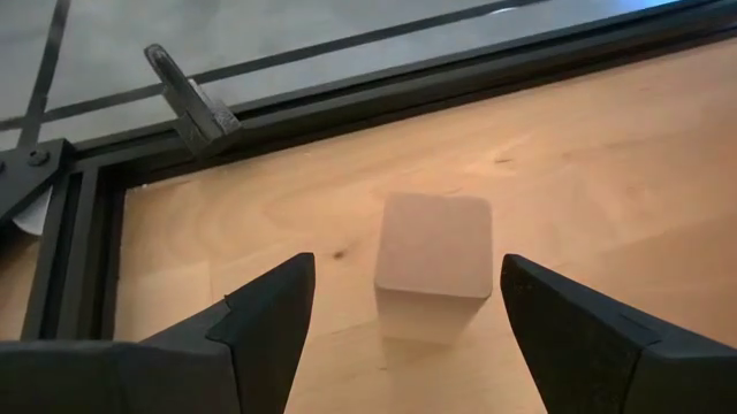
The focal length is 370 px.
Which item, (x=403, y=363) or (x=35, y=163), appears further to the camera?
(x=35, y=163)

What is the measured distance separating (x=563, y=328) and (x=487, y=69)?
0.153 meters

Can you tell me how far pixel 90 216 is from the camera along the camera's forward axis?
15.9cm

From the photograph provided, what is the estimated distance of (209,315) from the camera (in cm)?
6.9

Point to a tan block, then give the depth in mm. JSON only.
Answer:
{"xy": [437, 255], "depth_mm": 99}

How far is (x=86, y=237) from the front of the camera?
0.507 feet

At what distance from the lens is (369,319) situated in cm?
15.4

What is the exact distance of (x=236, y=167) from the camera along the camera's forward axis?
18.9 centimetres

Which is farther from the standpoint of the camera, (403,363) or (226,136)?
(226,136)

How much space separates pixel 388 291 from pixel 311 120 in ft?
0.384

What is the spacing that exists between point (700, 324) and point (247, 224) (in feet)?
0.635

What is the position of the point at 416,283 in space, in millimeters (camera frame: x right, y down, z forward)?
(11, 19, 96)

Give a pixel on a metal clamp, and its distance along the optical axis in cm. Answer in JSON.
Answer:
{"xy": [190, 93], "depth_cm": 17.8}

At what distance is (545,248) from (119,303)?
0.603ft

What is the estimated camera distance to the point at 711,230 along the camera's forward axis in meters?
0.157

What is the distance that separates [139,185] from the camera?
0.184m

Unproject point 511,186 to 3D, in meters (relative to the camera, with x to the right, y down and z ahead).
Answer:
(0.067, -0.011, 0.177)

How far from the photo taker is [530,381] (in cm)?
14.0
